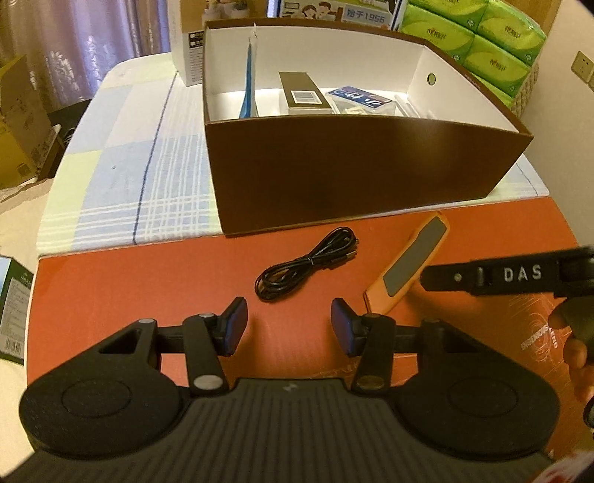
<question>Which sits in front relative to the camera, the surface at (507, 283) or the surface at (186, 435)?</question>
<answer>surface at (186, 435)</answer>
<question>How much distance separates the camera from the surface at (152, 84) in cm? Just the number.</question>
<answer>36.1</answer>
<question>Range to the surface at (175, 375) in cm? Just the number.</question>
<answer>17.1</answer>
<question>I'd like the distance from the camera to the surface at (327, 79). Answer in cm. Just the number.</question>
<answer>37.1</answer>
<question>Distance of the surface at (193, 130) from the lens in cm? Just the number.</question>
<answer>30.6</answer>
